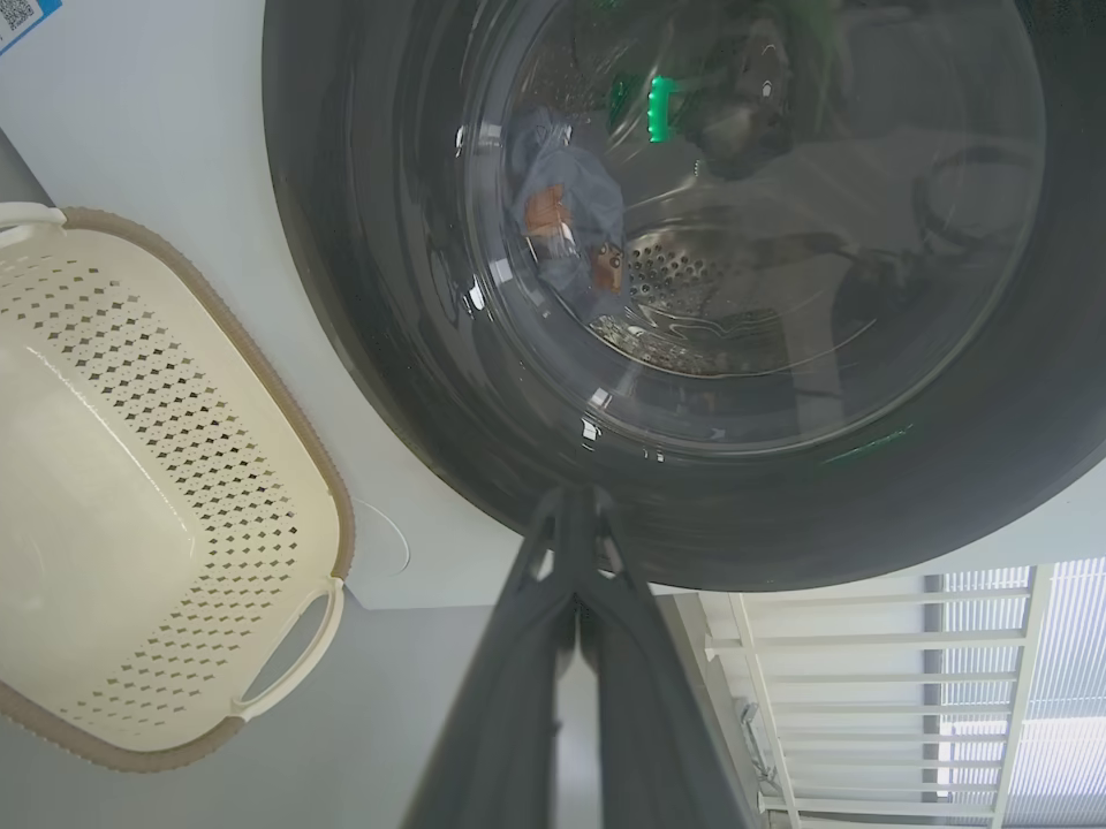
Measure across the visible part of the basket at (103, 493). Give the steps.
True size ≈ 28.7 cm
Edge pixels: (103, 213), (103, 765)
Apparent size = 765 − 213 = 552 px
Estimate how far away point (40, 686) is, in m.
0.306
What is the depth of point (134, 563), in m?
0.377
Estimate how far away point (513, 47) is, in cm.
27.6
